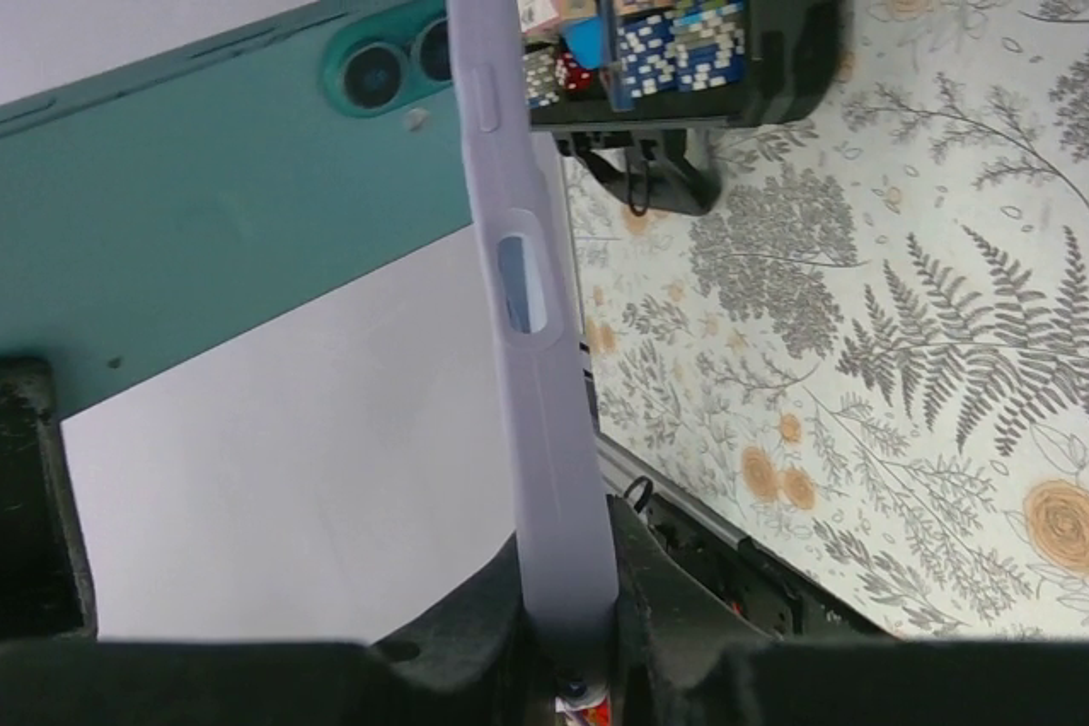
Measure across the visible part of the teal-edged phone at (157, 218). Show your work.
Real size ≈ 6.6 cm
Endpoints: (109, 73), (201, 351)
Apparent size = √((201 − 109)² + (351 − 73)²) = 293 px
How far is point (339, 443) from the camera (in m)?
0.74
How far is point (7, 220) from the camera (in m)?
0.14
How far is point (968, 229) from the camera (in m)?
0.30
